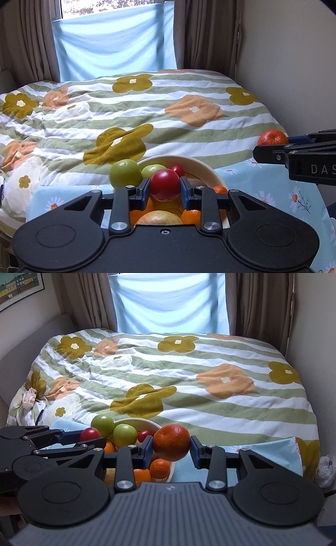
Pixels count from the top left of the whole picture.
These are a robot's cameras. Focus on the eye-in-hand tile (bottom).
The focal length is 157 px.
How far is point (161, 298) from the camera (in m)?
1.244
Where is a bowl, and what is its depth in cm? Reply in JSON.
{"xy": [145, 422], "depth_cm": 34.7}
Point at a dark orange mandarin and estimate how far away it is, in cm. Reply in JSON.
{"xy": [171, 442], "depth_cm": 12.8}
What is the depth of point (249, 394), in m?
0.653
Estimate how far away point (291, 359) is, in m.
0.949
